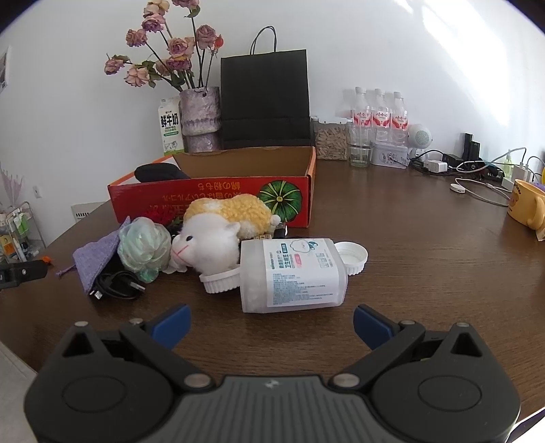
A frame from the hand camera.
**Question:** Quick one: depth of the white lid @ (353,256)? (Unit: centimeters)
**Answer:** 25cm.

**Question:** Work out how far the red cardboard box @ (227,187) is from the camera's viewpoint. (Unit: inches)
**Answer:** 12in.

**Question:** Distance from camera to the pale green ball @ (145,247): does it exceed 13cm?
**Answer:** Yes.

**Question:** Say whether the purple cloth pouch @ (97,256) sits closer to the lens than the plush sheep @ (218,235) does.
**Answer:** No.

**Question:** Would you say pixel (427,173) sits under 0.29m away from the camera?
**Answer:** No.

